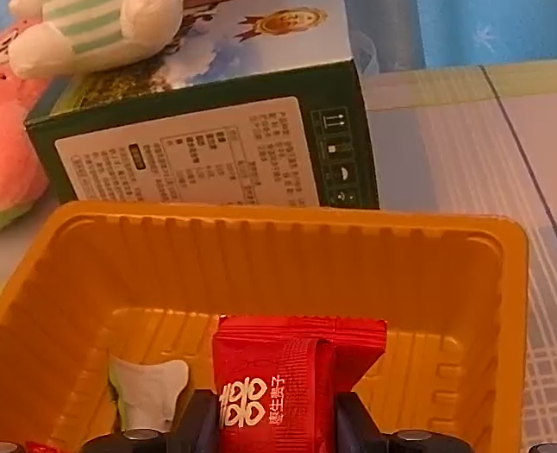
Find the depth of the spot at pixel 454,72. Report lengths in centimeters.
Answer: approximately 57.0 cm
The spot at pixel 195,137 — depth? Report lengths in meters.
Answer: approximately 0.373 m
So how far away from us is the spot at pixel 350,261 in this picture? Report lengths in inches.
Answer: approximately 13.0 in
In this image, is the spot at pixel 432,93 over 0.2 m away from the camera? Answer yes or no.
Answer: yes
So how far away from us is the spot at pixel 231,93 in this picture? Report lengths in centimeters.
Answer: approximately 35.5 cm
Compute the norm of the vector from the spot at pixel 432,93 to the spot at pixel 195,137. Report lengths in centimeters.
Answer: approximately 26.1 cm
